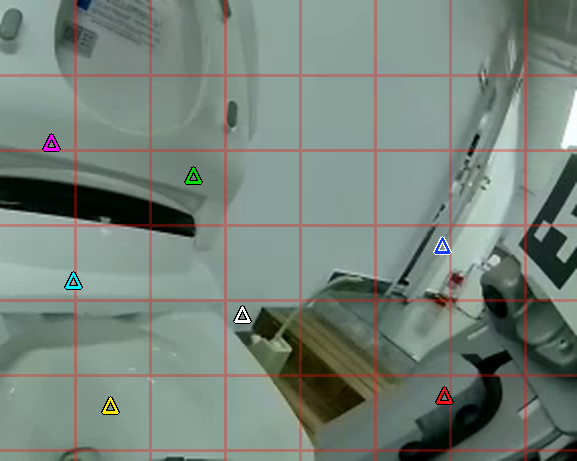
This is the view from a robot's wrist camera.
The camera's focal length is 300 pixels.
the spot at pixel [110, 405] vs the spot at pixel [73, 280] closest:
The spot at pixel [73, 280]
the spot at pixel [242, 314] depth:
102.8 cm
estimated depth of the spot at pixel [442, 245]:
216.9 cm
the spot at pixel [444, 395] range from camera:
12.5 cm
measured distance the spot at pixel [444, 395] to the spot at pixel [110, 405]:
42.2 cm
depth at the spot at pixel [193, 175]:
40.4 cm
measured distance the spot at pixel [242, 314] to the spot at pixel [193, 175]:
72.3 cm
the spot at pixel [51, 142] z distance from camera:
25.5 cm
